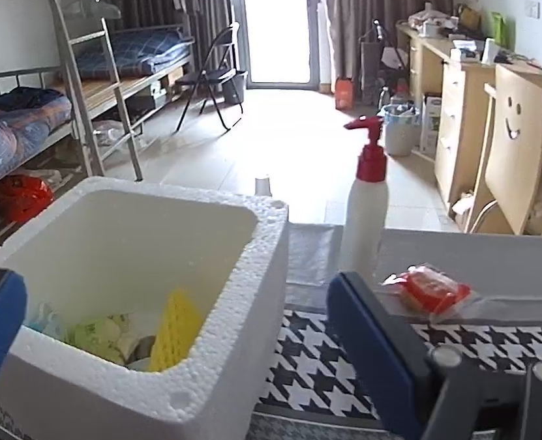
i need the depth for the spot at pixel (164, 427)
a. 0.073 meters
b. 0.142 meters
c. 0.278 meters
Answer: b. 0.142 meters
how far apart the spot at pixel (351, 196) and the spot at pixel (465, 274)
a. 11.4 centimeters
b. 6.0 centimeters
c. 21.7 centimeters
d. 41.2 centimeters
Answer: c. 21.7 centimeters
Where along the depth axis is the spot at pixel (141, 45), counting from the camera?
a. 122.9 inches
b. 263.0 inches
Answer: a. 122.9 inches
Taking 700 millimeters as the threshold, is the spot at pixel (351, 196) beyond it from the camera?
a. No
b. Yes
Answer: a. No
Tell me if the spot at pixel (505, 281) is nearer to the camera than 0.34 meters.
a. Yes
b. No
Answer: b. No
